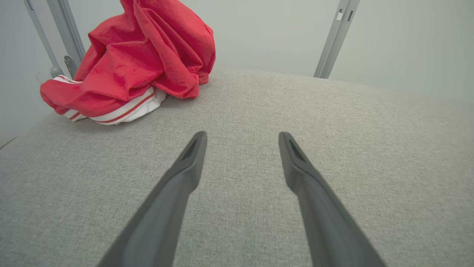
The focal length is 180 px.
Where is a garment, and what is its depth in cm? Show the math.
Position in the image: (150, 55)
Edge pixels: (91, 118), (192, 12)
Apparent size = √((192 - 91)² + (118 - 12)²) = 146 px
Real size ≈ 18.5 cm
Distance = focal length · real size / apparent size = 180 · 18.5 / 146 = 22.8 cm
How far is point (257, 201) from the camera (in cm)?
16.7
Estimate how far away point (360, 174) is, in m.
0.20
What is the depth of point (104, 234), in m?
0.14
